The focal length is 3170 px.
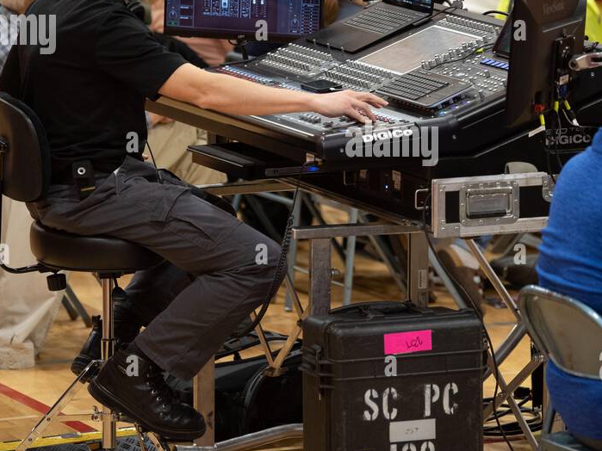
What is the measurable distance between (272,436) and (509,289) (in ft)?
9.24

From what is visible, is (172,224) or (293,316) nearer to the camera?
(172,224)

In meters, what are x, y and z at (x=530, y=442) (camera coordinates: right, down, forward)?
(0.61, 0.58, 8.45)

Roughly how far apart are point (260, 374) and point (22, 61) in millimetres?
1361

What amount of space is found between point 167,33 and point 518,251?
155cm

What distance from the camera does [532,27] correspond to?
757cm

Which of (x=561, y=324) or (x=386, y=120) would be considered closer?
(x=561, y=324)

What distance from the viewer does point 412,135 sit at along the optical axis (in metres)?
7.59

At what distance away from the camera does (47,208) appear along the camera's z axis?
26.2ft

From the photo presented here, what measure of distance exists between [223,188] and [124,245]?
771 millimetres

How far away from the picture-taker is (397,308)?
24.9 feet

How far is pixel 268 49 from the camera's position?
33.9 ft

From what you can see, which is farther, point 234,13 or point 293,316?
point 293,316

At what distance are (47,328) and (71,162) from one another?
253 cm

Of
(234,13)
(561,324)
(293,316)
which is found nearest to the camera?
(561,324)

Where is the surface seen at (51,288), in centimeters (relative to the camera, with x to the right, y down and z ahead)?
(-65, 16, 824)

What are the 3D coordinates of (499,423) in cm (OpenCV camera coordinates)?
(56, 56, 897)

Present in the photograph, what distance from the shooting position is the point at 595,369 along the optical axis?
646 cm

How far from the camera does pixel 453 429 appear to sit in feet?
24.5

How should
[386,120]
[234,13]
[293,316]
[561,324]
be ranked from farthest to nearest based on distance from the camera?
[293,316] > [234,13] > [386,120] > [561,324]

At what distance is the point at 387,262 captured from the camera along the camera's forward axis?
11638 mm

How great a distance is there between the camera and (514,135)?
313 inches

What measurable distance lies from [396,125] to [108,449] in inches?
58.6
